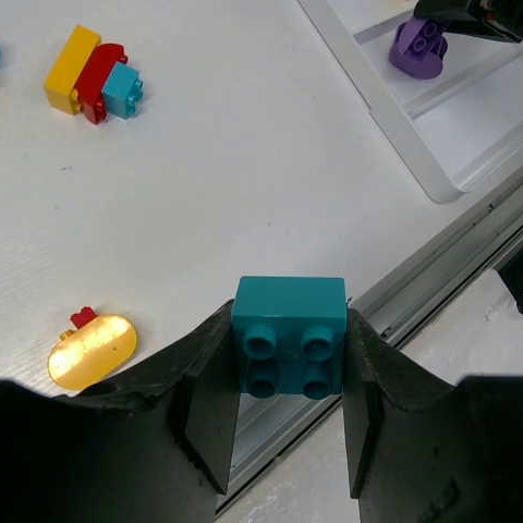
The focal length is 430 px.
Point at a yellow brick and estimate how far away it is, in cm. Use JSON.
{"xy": [59, 86], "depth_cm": 33.3}
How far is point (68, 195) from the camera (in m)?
0.35
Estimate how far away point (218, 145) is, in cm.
40.3
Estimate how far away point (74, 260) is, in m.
0.34
